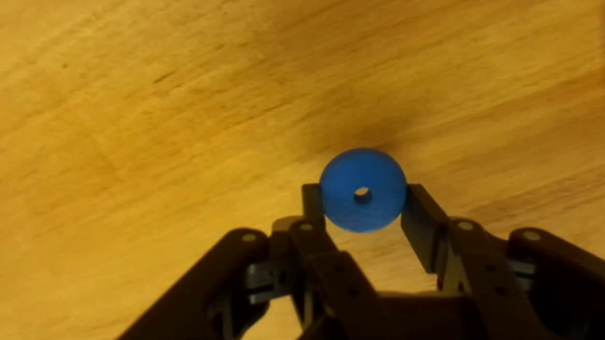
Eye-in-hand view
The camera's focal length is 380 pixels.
depth from camera for point (481, 260)
Answer:
101 millimetres
Need depth of point (161, 104) from the camera.
Answer:
184 millimetres
Please report the distance between the lens and point (542, 174).
Answer:
182 millimetres
What's the spatial distance between point (161, 104) and point (470, 203)?
Answer:
161 millimetres
